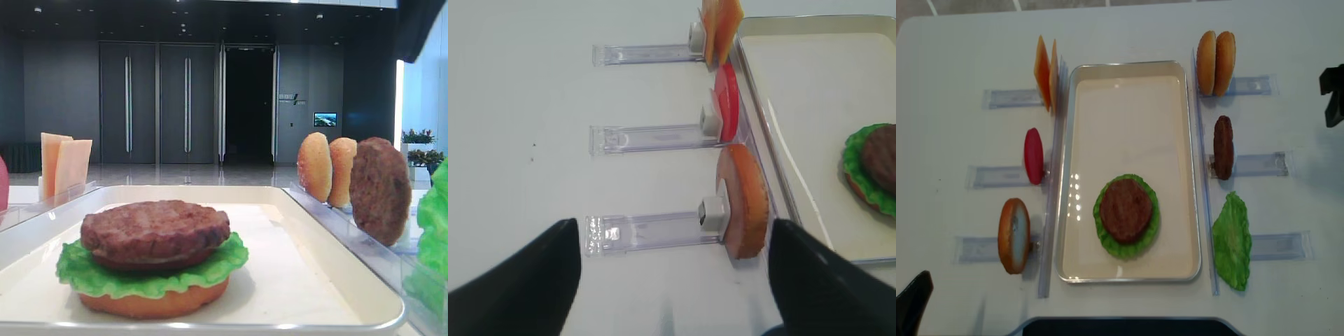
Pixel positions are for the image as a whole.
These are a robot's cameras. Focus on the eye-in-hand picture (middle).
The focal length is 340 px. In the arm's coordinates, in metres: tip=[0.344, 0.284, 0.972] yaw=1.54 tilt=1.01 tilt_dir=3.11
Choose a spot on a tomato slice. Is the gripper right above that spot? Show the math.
Tomato slice: at (727, 104)
Going straight down, the gripper lands at: (675, 332)
Error right in the image ~ 0.057 m
Error up in the image ~ 0.194 m
Image right, in the arm's axes = (cos(yaw), sin(yaw)) = (cos(1.54), sin(1.54)) = (0.031, 1.000)
Image up, in the arm's axes = (-sin(yaw), cos(yaw)) = (-1.000, 0.031)
Move = error right * image right + error up * image up = 0.057 * (0.031, 1.000) + 0.194 * (-1.000, 0.031) = (-0.192, 0.063) m
New position = tip + move = (0.344, 0.284) + (-0.192, 0.063) = (0.152, 0.347) m
Length of the move = sqrt((-0.192)**2 + 0.063**2) = 0.202 m
Lined up (within 0.02 m)? 0.202 >= 0.02, so no
